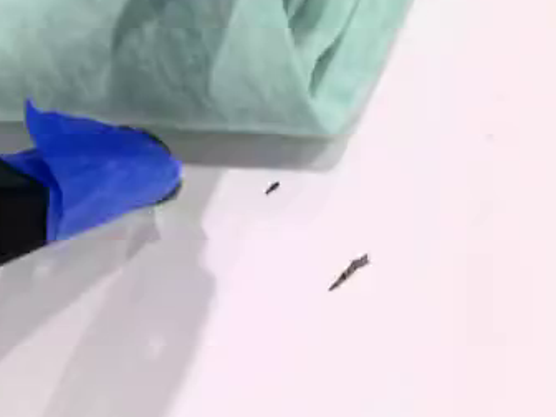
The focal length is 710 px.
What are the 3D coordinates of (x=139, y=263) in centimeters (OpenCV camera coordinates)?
(-3.0, 1.3, 15.3)

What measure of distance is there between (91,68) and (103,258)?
1.80 inches

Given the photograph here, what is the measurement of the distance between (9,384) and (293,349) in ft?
0.192

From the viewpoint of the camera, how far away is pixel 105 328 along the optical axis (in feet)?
0.486

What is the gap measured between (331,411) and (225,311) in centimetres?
2.9

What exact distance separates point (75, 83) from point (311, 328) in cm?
7.6

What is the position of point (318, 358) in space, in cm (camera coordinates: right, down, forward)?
(0.8, 3.1, 13.9)

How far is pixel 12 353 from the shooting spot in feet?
0.487

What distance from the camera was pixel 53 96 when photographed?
15.3 centimetres

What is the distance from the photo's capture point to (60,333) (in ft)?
0.489

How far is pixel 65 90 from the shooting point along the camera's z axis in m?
0.152

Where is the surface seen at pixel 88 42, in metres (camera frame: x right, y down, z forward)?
(-0.041, -0.039, 0.148)

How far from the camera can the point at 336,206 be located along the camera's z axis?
0.500 feet

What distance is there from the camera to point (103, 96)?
0.151 meters

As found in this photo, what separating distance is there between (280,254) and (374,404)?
0.120 ft

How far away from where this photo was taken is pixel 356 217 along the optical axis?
150 millimetres

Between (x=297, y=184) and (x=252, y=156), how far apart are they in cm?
1.3

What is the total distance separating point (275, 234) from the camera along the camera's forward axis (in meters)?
0.151
